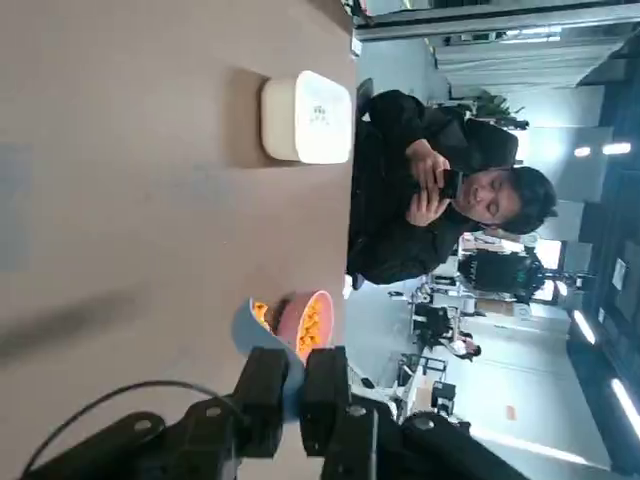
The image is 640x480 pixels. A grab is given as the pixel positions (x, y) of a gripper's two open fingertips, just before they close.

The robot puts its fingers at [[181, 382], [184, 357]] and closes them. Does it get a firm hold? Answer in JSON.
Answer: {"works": false, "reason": "finger_hits_object"}

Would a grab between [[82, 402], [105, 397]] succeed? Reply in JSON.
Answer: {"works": false, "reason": "too_narrow"}

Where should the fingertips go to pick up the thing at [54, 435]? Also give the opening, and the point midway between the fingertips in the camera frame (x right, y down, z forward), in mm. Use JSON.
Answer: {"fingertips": [[125, 401], [129, 372]], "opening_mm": 27, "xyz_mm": [-185, 135, 362]}

